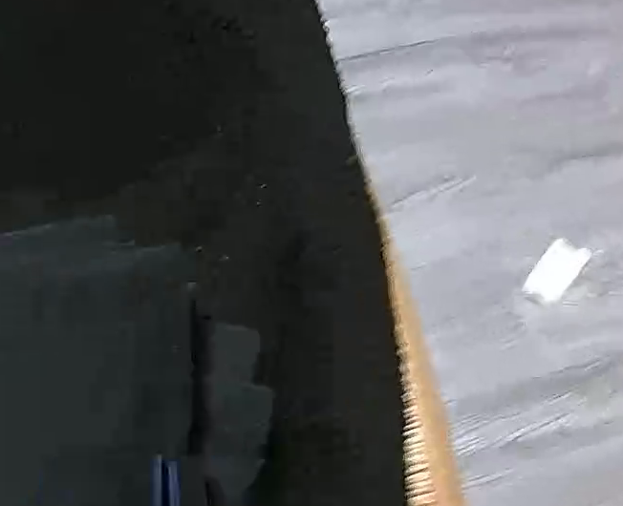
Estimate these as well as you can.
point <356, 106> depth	0.860 metres
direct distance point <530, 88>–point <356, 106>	0.284 metres
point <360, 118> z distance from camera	0.851 metres
